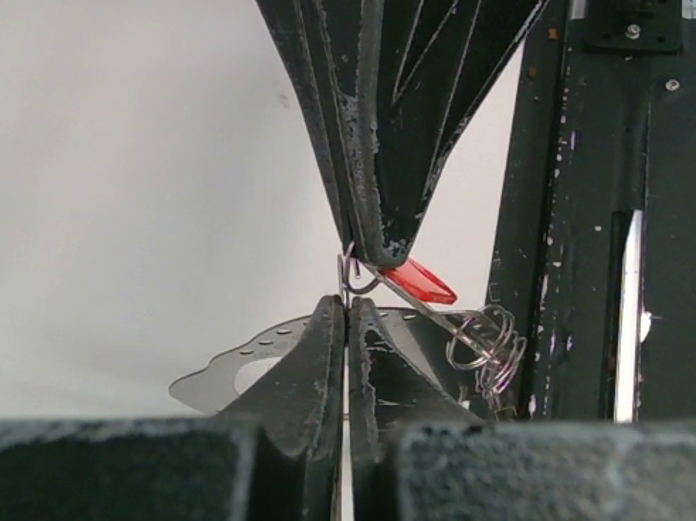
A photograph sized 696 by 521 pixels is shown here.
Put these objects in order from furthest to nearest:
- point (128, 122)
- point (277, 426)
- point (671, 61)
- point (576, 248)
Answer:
point (128, 122), point (671, 61), point (576, 248), point (277, 426)

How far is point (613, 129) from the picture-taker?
43.5 cm

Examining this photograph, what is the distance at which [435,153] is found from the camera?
5.32 inches

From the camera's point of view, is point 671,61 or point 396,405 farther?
point 671,61

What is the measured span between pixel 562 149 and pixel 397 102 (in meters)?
0.35

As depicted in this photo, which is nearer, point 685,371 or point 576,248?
point 685,371

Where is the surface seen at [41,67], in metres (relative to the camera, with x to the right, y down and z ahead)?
(-0.288, -0.183, 0.567)

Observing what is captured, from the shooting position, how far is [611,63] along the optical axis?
458mm

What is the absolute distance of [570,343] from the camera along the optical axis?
0.38m

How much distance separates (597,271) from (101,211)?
0.38m

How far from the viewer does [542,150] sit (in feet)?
1.47

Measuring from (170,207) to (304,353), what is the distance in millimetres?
398

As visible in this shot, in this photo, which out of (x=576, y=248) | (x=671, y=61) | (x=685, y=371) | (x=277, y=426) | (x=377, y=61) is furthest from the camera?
(x=671, y=61)

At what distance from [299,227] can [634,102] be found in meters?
0.26

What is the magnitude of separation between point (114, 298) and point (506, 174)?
0.998 ft

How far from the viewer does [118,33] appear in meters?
0.57

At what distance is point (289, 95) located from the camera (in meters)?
0.50

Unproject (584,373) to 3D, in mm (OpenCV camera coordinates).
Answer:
(146, 69, 374)

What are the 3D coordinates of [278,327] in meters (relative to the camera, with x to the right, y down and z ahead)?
(-0.047, 0.046, 0.421)

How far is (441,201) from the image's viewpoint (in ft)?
1.45

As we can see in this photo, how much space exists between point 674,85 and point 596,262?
0.16m

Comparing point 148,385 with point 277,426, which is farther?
point 148,385

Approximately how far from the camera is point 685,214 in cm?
40.1
